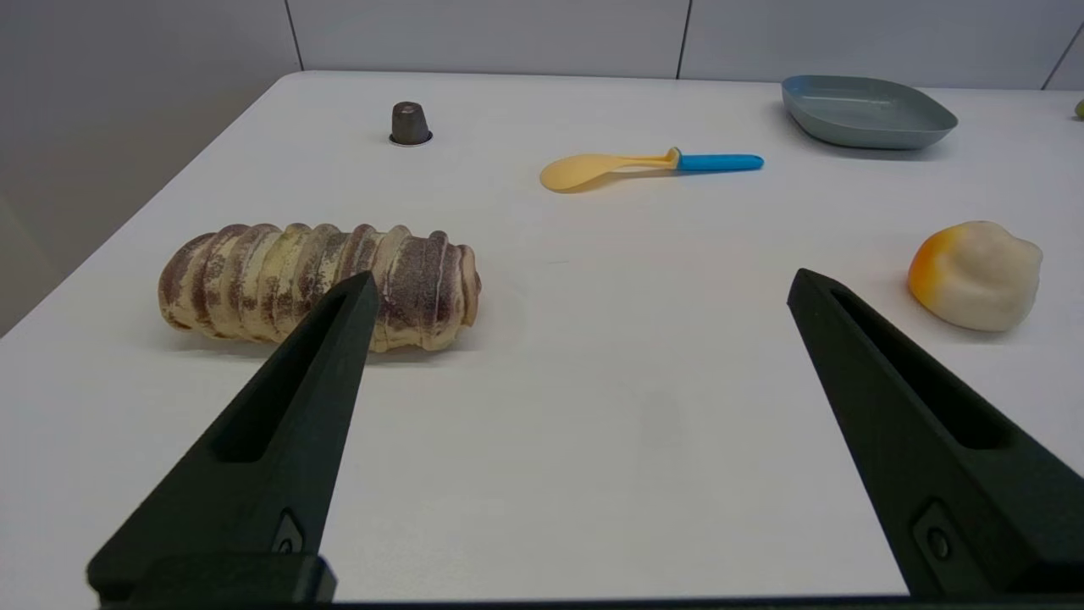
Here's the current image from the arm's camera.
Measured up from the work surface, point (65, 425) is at 0 mm.
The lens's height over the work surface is 191 mm.
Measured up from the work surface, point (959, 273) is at 27 mm.
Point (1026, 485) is 133 mm above the work surface.
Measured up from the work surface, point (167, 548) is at 131 mm.
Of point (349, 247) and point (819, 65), point (349, 247) is higher.
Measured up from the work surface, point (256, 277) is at 38 mm.
